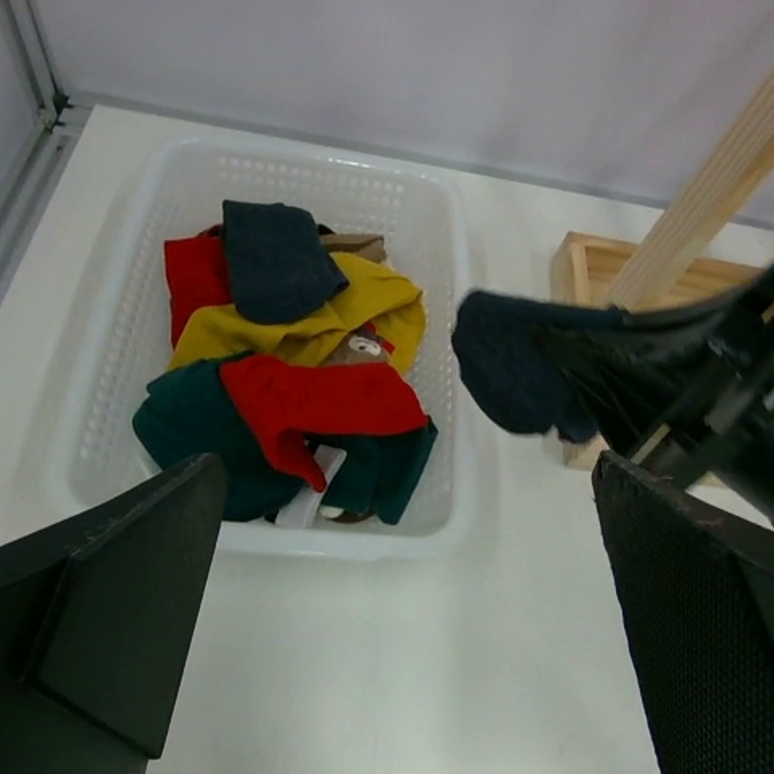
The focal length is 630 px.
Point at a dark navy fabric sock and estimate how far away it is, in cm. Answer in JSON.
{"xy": [284, 274], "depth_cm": 47.4}
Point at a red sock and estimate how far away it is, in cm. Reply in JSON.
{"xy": [284, 402], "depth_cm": 38.9}
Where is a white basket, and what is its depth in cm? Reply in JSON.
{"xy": [355, 194], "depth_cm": 56.6}
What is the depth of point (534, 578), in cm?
49.9
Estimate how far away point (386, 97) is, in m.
0.685
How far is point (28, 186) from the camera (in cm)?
63.2
